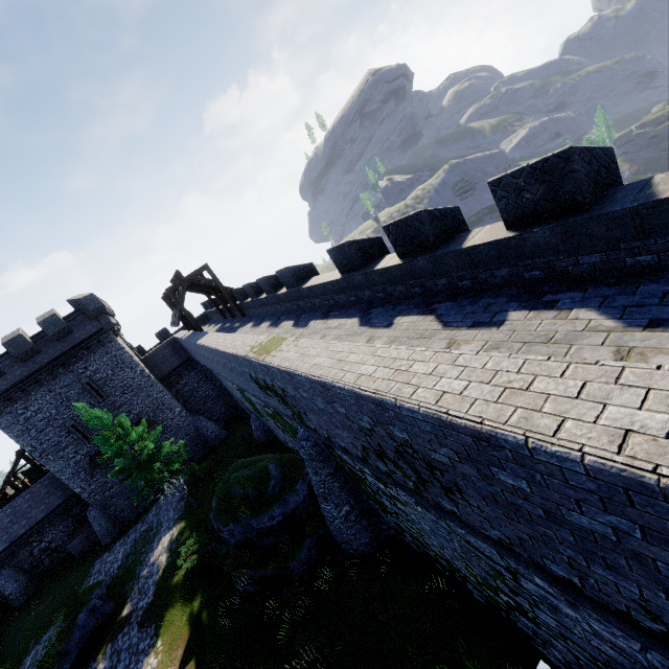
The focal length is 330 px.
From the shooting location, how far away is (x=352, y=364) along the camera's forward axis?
520 cm

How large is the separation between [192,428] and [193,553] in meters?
14.3

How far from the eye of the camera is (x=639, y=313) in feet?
14.0

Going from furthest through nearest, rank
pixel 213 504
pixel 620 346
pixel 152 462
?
pixel 152 462 > pixel 213 504 > pixel 620 346

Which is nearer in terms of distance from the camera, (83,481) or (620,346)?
(620,346)

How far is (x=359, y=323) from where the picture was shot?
381 inches

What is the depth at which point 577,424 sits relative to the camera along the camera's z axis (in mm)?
2371

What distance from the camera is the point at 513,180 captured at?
553cm

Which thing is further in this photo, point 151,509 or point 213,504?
point 151,509

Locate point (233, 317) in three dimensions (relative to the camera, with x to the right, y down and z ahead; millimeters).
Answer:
(-7699, -1316, 25531)

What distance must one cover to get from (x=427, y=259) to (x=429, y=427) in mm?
5049

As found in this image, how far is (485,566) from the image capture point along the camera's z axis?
288 inches

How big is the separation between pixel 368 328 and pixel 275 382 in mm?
2808

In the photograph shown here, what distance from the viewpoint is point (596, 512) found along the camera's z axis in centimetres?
244

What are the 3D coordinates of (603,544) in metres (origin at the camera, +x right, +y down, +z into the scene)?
(2.11, 1.64, 2.62)

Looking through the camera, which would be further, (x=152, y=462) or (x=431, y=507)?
(x=152, y=462)

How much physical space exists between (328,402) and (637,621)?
4.31 meters

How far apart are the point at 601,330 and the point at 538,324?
874 mm

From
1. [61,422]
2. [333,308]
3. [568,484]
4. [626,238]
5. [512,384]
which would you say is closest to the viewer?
[568,484]

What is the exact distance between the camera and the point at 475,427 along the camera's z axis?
2.91 metres

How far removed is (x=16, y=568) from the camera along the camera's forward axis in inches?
1098

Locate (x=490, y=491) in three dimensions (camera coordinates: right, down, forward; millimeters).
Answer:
(1632, 1642, 3492)

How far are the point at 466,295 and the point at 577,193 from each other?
2757 millimetres
